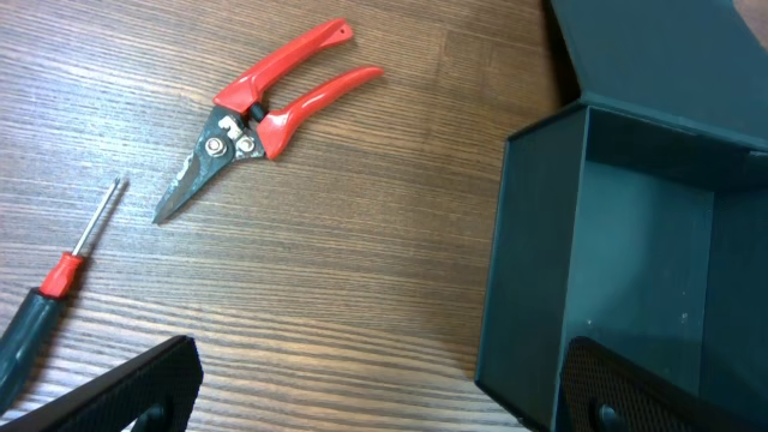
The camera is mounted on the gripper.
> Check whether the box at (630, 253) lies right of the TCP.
yep
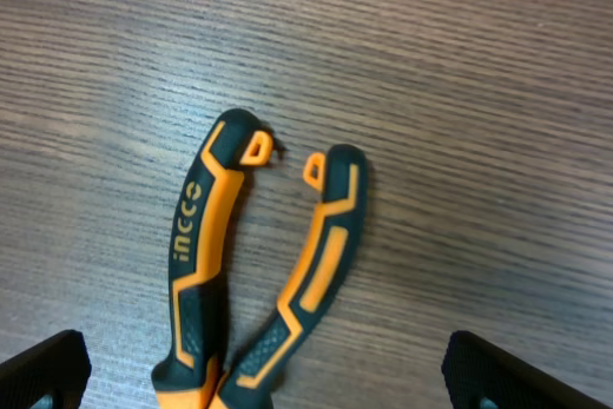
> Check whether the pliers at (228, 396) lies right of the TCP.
nope
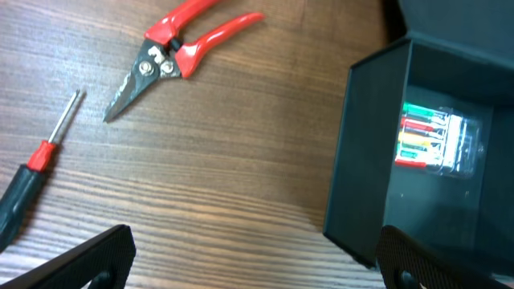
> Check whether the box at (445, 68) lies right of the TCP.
yep
